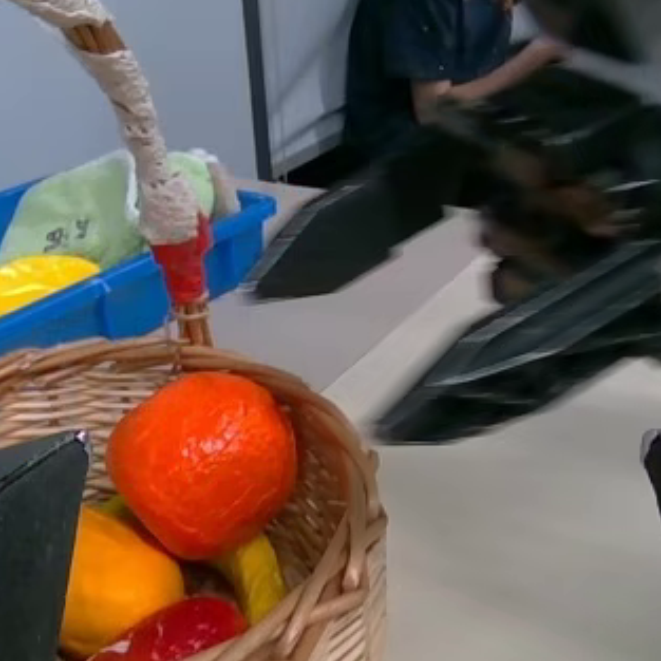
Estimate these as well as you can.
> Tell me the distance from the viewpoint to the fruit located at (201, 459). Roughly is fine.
That's 30 centimetres.
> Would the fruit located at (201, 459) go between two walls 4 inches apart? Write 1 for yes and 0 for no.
1
